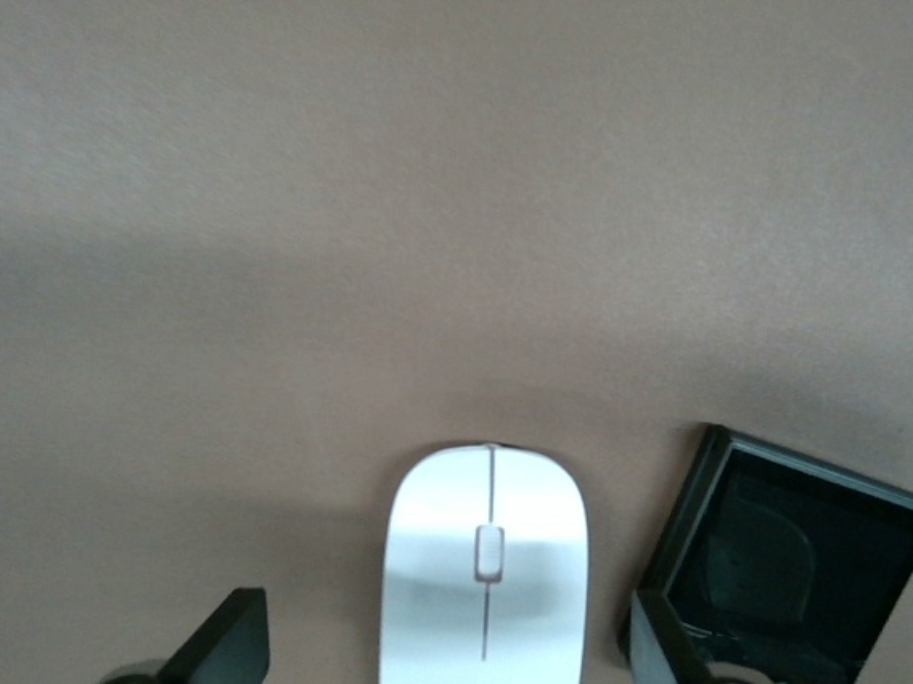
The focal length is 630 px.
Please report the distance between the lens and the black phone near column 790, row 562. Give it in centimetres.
Around 18.2 cm.

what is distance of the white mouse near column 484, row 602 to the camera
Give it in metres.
Around 0.164 m.

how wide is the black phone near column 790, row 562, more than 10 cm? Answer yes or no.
No.

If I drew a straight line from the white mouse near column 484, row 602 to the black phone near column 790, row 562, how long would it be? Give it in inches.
Around 3.6 in.

